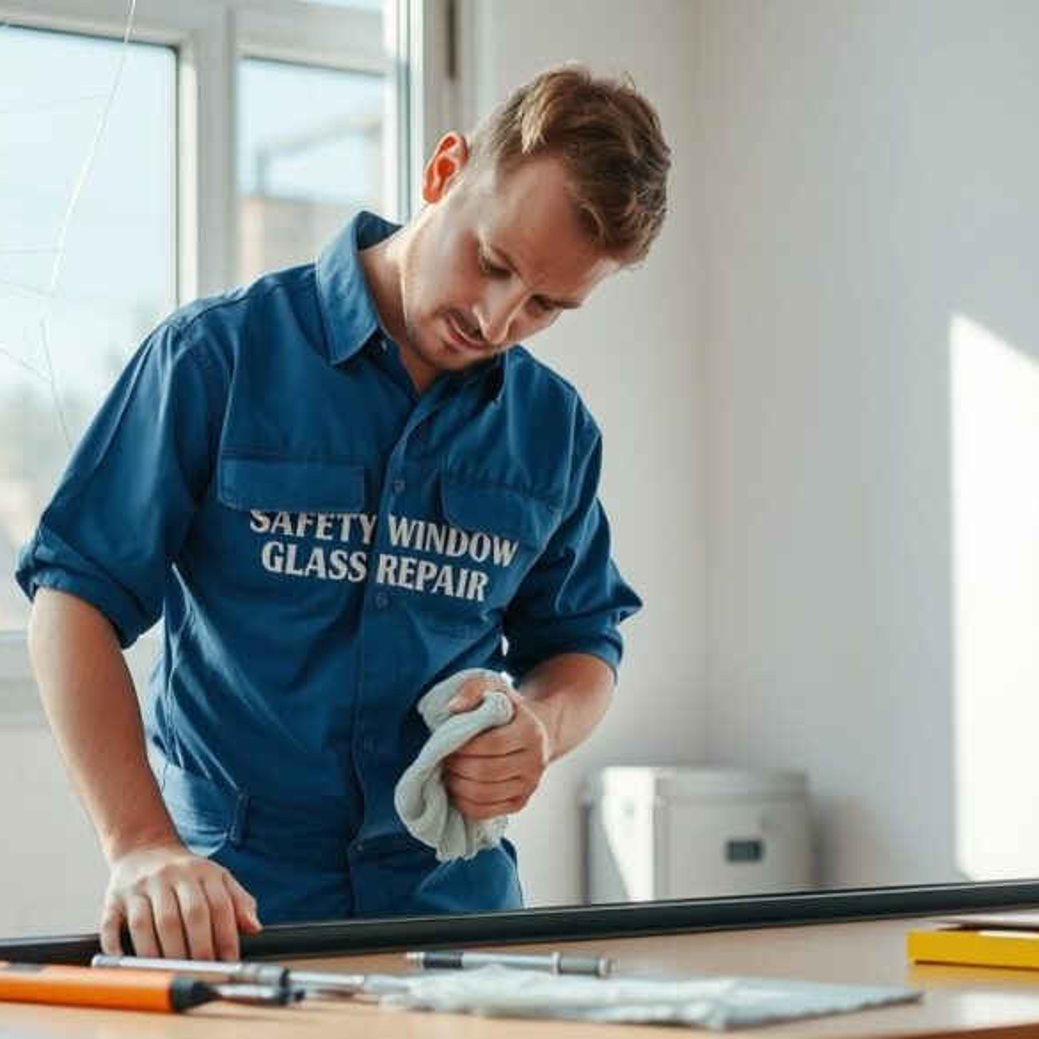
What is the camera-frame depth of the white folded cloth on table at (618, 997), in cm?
87.6
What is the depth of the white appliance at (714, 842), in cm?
319.3
